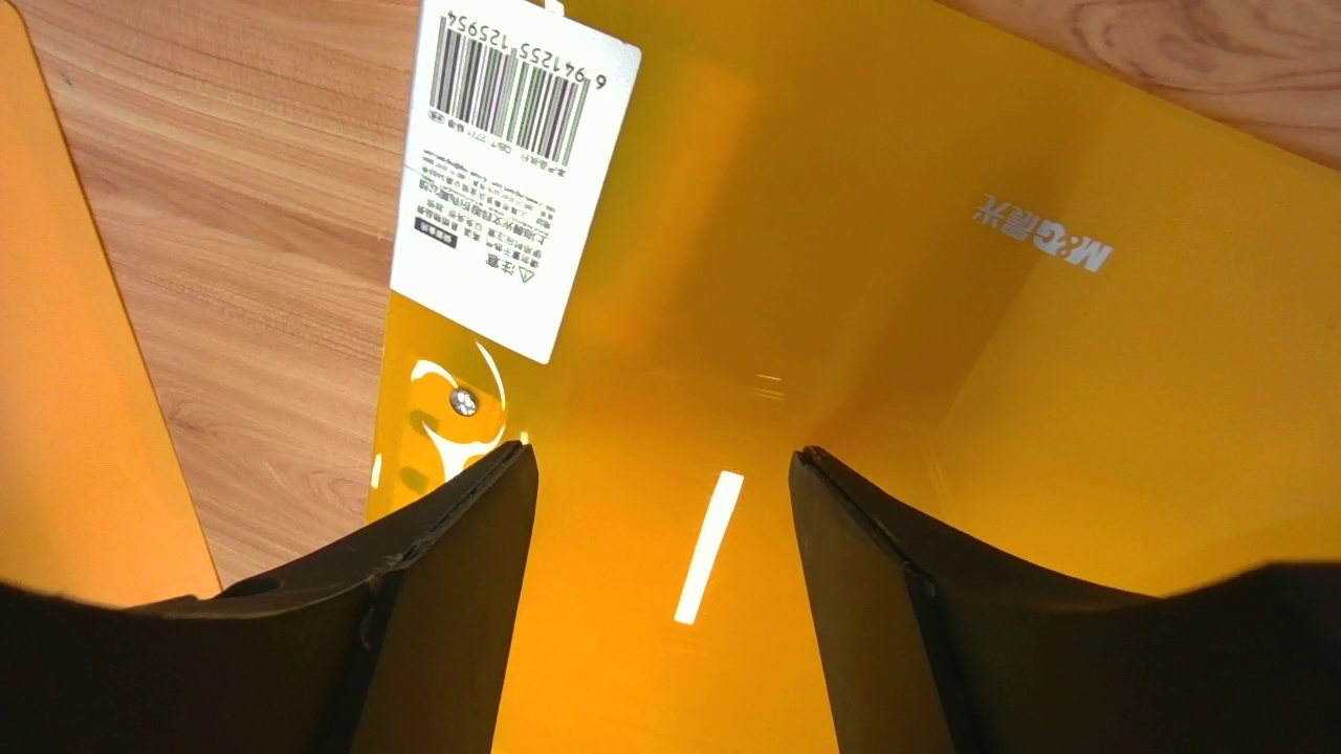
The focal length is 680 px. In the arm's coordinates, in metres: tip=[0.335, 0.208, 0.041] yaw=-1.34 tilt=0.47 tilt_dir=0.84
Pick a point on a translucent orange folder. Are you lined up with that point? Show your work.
Translucent orange folder: at (883, 314)
Where the gripper would land: (680, 411)
Offset right in the image ~ 0.043 m
Offset up in the image ~ 0.030 m
Image right, in the arm's axes = (cos(yaw), sin(yaw)) = (cos(-1.34), sin(-1.34)) = (0.229, -0.973)
Image up, in the arm's axes = (-sin(yaw), cos(yaw)) = (0.973, 0.229)
Move = offset right * image right + offset up * image up = 0.043 * (0.229, -0.973) + 0.030 * (0.973, 0.229) = (0.039, -0.035) m
Goal = tip + move = (0.335, 0.208) + (0.039, -0.035) = (0.374, 0.173) m
Length of the move = sqrt(0.039**2 + (-0.035)**2) = 0.052 m
Lined up (within 0.02 m)? 0.052 >= 0.02, so no
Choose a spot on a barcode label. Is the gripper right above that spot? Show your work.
Barcode label: at (510, 156)
Where the gripper would land: (680, 411)
Offset right in the image ~ -0.031 m
Offset up in the image ~ 0.061 m
Image right, in the arm's axes = (cos(yaw), sin(yaw)) = (cos(-1.34), sin(-1.34)) = (0.229, -0.973)
Image up, in the arm's axes = (-sin(yaw), cos(yaw)) = (0.973, 0.229)
Move = offset right * image right + offset up * image up = -0.031 * (0.229, -0.973) + 0.061 * (0.973, 0.229) = (0.052, 0.044) m
Goal = tip + move = (0.335, 0.208) + (0.052, 0.044) = (0.387, 0.252) m
Length of the move = sqrt(0.052**2 + 0.044**2) = 0.068 m
Lined up (within 0.02 m)? 0.068 >= 0.02, so no
